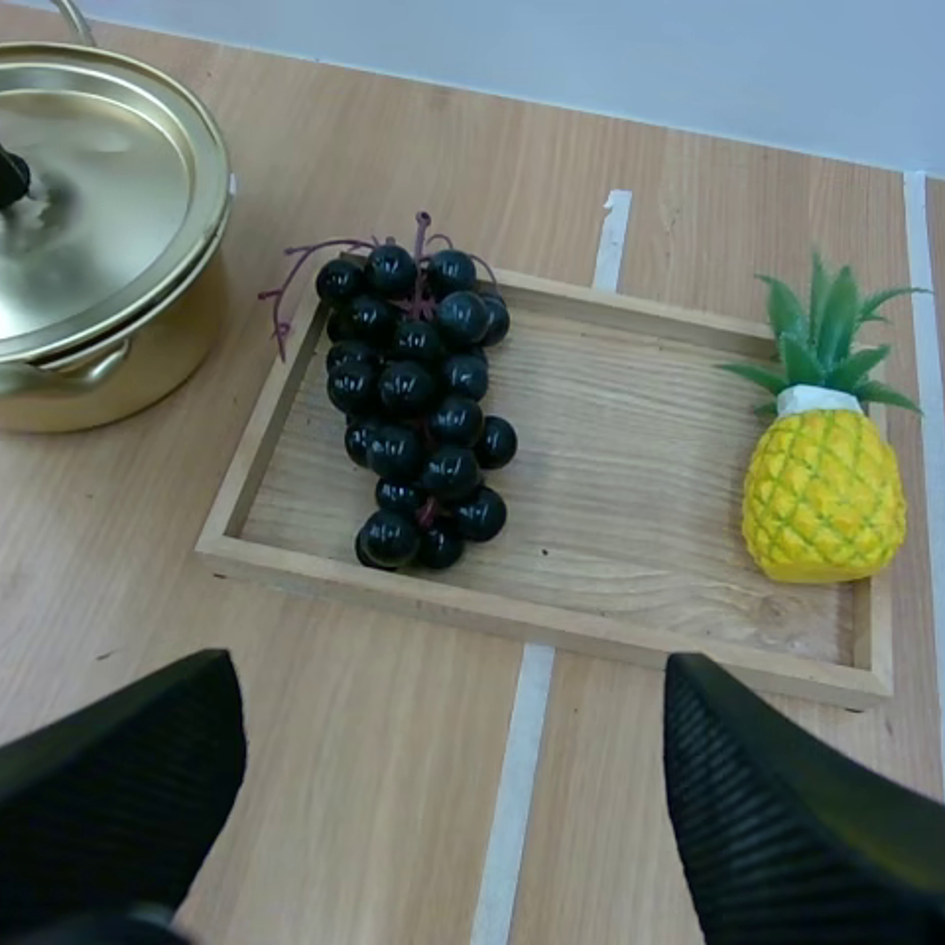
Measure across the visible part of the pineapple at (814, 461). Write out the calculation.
True size: about 12.1 cm
Opposite edges: (807, 581), (827, 274)
Size in pixels = sqrt((827 - 807)^2 + (581 - 274)^2) = 308 px
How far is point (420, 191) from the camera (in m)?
0.401
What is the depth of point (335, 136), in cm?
41.5
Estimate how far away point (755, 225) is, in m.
0.408
